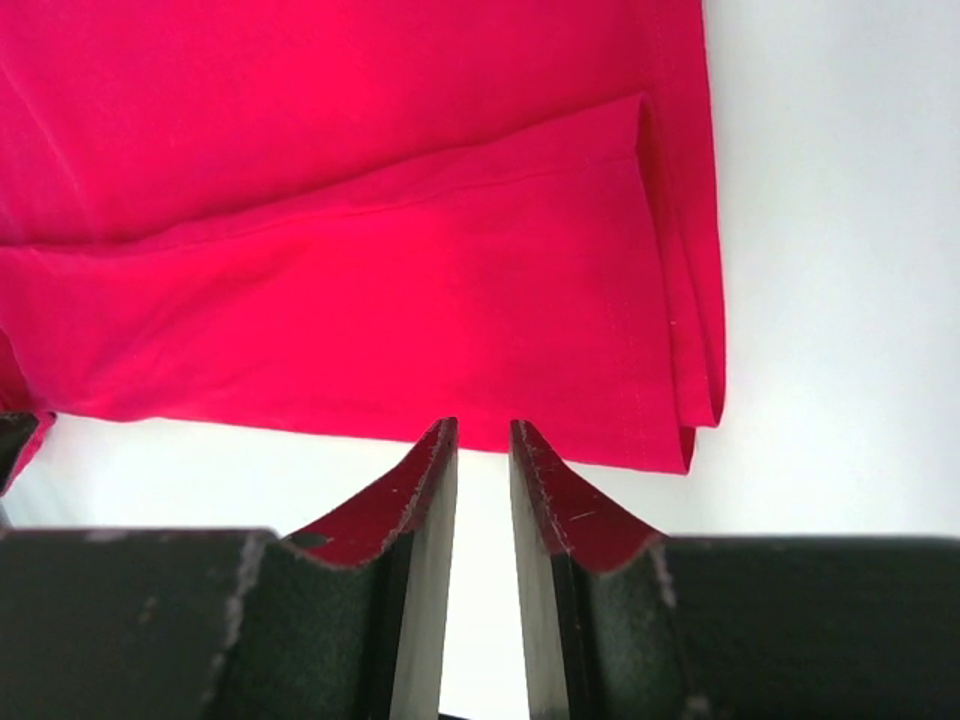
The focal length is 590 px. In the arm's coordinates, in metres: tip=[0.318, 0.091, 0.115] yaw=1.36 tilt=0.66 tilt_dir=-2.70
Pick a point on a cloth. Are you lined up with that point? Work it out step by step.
Cloth: pixel (378, 218)
Going straight down, the gripper lands at: (586, 326)
Gap right in the picture ≈ -0.082 m
Gap up in the picture ≈ 0.039 m
Picture right, in the arm's axes = (cos(yaw), sin(yaw)) = (cos(1.36), sin(1.36)) = (0.209, 0.978)
Picture up, in the arm's axes = (-sin(yaw), cos(yaw)) = (-0.978, 0.209)
Move = gap right × picture right + gap up × picture up = -0.082 × (0.209, 0.978) + 0.039 × (-0.978, 0.209) = (-0.055, -0.072) m
Target = tip + move = (0.318, 0.091) + (-0.055, -0.072) = (0.263, 0.019) m
Length of the move = √((-0.055)² + (-0.072)²) = 0.091 m
Lined up (within 0.02 m)? 0.091 ≥ 0.02, so no
